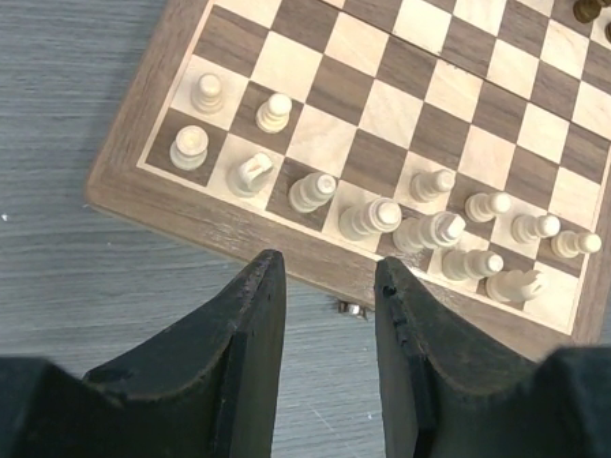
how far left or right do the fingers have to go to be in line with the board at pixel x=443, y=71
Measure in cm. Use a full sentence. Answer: The horizontal offset in the image from the tool tip to the board at pixel x=443, y=71 is 6.3 cm to the right.
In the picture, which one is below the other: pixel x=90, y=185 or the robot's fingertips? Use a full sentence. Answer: In the picture, the robot's fingertips are below pixel x=90, y=185.
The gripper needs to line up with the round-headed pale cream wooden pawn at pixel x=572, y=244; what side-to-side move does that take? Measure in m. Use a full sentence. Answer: I need to move sideways to line up with the round-headed pale cream wooden pawn at pixel x=572, y=244, and the move is 0.134 m to the right.
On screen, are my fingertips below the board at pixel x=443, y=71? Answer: Yes.
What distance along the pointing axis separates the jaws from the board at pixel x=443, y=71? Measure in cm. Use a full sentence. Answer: The along-axis distance from the fingertips to the board at pixel x=443, y=71 works out to 18.7 cm.
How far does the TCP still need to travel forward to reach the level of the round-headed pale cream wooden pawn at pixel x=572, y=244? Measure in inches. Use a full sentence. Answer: Depth-wise, along the approach, the round-headed pale cream wooden pawn at pixel x=572, y=244 lies in front of the fingers by 4.3 in.
